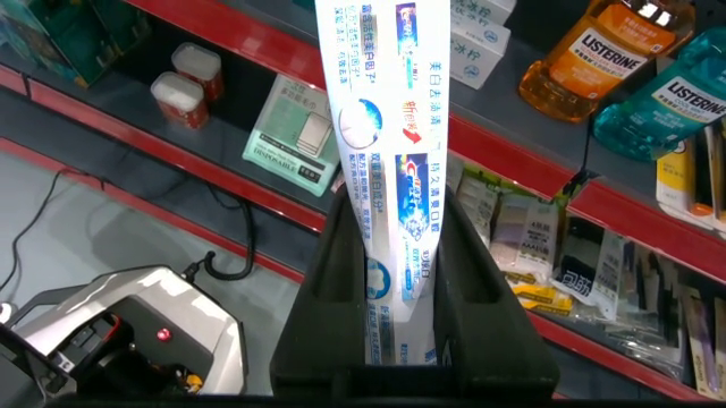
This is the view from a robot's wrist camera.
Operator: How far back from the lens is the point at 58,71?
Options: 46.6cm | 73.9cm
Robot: 73.9cm
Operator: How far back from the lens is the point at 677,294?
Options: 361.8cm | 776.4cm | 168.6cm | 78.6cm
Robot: 78.6cm
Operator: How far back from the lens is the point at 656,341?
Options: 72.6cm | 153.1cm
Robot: 72.6cm
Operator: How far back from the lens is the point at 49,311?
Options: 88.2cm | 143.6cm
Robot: 88.2cm
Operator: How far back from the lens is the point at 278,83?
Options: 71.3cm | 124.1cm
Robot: 71.3cm
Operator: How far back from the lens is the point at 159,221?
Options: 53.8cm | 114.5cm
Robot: 114.5cm
